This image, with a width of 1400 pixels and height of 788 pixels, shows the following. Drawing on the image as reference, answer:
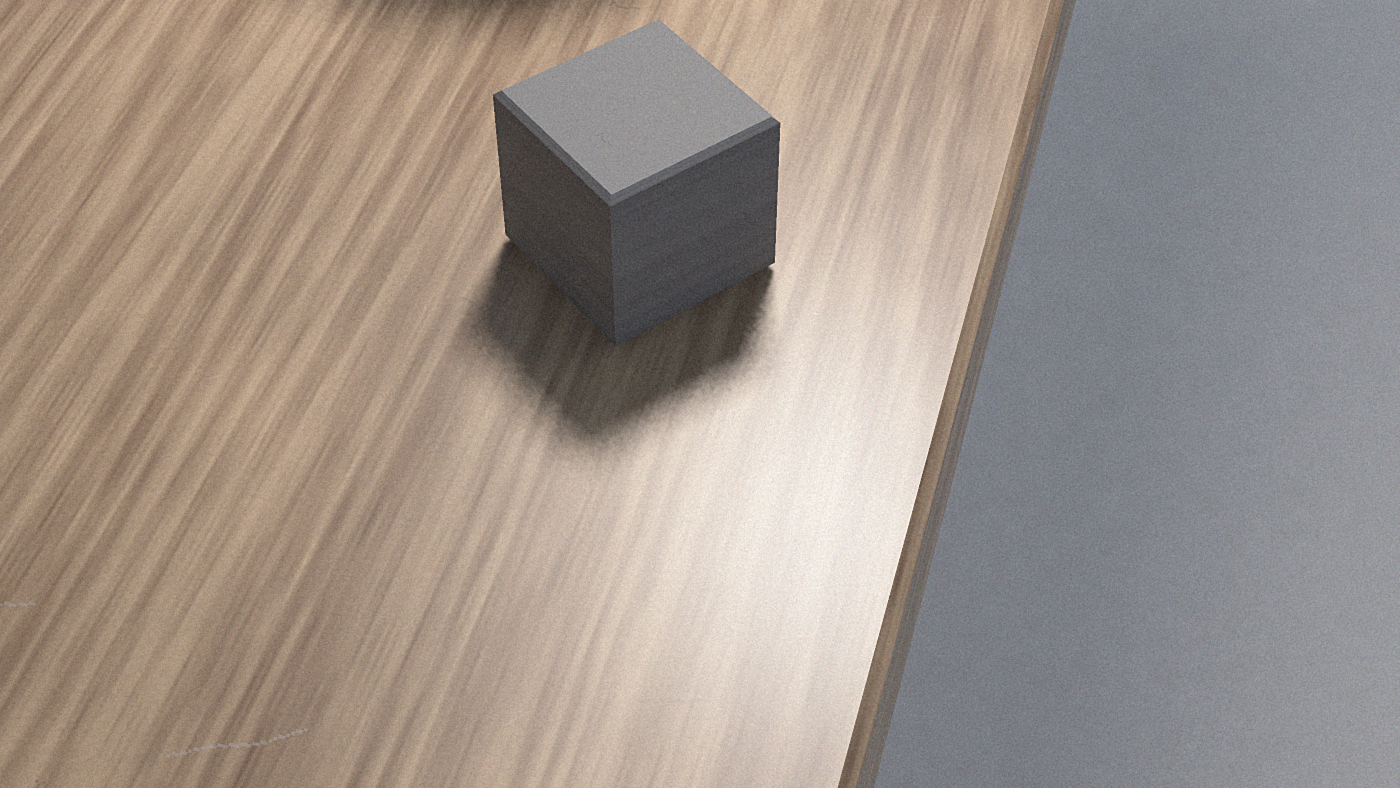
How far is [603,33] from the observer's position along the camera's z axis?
1.095 ft

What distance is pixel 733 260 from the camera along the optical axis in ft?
0.954

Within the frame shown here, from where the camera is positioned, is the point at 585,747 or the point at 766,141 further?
the point at 766,141

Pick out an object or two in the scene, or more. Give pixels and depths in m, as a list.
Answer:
- cube (638, 179): 0.270 m

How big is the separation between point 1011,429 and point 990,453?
0.024 metres

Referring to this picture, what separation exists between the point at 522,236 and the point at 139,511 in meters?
0.066

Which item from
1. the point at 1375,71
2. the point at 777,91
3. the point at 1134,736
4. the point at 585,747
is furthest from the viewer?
the point at 1375,71

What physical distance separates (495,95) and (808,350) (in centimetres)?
5.4

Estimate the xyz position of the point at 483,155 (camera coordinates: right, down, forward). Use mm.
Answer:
(-32, -36, 314)

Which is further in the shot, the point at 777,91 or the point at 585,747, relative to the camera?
the point at 777,91

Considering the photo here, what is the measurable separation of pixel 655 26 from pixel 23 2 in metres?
0.114

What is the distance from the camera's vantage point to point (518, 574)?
261 mm

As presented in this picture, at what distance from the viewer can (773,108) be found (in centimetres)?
32.1

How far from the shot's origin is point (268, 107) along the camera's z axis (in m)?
0.321

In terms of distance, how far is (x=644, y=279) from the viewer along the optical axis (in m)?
0.281

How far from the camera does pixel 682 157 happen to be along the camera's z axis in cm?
27.2

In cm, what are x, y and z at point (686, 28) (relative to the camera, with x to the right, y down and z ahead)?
(-0.2, -5.8, 33.5)

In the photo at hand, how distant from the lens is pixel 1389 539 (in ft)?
4.041
